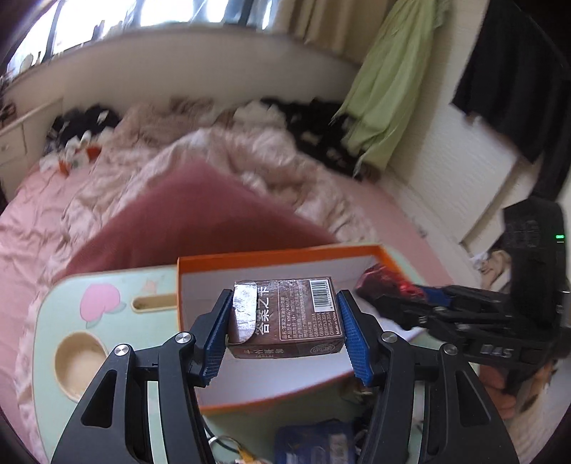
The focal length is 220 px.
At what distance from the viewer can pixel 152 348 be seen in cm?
6.7

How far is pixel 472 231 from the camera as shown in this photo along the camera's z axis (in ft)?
2.036

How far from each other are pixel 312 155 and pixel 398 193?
463 millimetres

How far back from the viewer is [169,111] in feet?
2.761

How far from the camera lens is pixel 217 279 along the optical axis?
185 mm

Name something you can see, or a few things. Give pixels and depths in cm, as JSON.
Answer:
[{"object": "brown carton", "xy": [286, 316], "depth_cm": 9.7}]

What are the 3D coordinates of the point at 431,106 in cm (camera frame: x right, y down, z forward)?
(66.3, -60.0, 68.5)

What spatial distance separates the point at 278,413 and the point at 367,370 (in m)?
0.126

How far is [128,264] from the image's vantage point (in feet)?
0.704

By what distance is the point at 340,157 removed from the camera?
109.8cm

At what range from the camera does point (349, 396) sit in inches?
6.00

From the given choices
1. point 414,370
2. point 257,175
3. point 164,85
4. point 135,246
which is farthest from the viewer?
point 164,85

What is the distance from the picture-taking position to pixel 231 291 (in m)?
0.108

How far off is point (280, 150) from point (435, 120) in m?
0.728

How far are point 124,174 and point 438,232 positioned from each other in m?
1.175

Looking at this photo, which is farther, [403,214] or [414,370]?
[403,214]

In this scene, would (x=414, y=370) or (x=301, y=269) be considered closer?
(x=414, y=370)

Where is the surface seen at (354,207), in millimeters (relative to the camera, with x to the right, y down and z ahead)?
(253, -115, 751)
